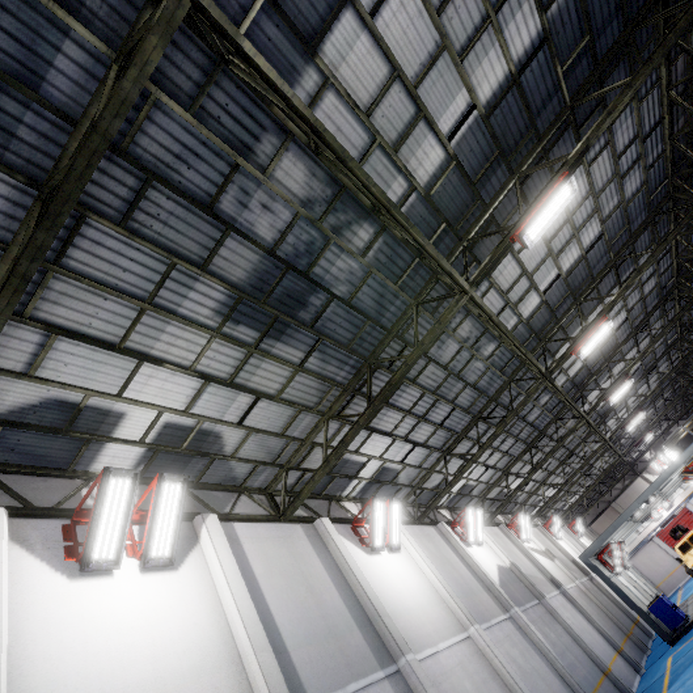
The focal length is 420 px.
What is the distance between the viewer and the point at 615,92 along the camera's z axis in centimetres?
1069

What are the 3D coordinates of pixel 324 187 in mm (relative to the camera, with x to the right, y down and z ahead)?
(-420, -2891, 7704)

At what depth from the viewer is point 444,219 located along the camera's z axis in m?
9.74

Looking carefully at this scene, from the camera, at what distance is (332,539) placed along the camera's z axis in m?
11.4

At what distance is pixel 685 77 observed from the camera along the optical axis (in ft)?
36.0

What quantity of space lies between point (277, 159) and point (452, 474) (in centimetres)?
1584

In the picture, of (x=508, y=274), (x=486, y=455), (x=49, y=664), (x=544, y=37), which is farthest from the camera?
(x=486, y=455)

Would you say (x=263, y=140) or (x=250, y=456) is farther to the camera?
(x=250, y=456)

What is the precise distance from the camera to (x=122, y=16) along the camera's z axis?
197 inches

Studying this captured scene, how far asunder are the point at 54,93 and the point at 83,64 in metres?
0.49

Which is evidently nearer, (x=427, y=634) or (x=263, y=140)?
(x=263, y=140)

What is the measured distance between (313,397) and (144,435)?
159 inches

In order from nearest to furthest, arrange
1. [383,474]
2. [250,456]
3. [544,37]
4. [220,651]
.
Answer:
[220,651] → [544,37] → [250,456] → [383,474]

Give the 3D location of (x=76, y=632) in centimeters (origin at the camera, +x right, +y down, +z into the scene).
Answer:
(-381, 403, 574)

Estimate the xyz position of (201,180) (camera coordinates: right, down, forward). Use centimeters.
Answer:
(-226, -257, 647)

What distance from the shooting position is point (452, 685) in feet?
32.6

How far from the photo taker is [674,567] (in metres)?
39.9

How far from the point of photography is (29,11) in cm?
457

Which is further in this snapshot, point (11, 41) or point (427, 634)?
point (427, 634)

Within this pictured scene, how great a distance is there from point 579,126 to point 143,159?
10.3 metres

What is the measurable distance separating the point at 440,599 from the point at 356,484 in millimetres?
4268

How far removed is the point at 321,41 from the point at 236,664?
32.7 ft

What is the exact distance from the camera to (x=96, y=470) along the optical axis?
326 inches
